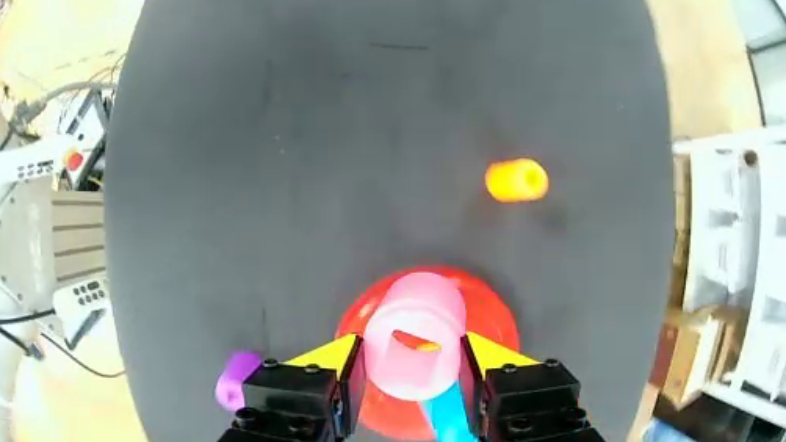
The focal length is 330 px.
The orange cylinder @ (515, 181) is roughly 3.4 cm across.
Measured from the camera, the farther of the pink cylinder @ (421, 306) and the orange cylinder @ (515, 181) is the orange cylinder.
